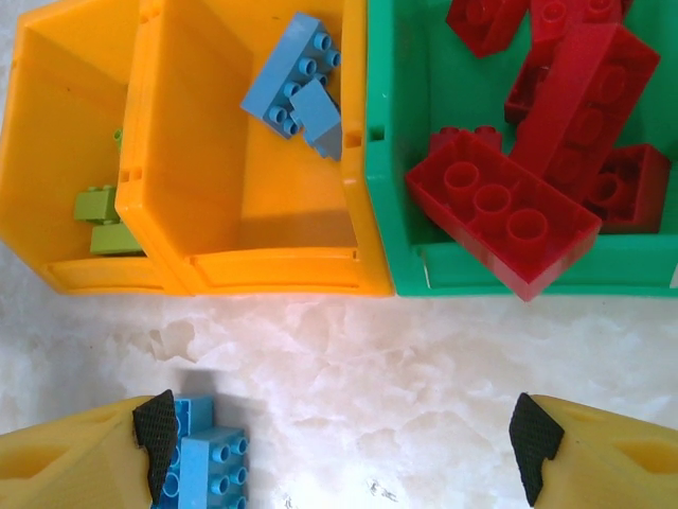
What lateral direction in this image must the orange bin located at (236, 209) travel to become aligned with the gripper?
Right.

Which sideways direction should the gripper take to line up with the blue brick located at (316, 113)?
Left.

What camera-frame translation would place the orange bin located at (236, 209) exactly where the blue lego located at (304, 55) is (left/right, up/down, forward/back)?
Right by 4.6 cm, up by 8.2 cm, back by 3.2 cm.

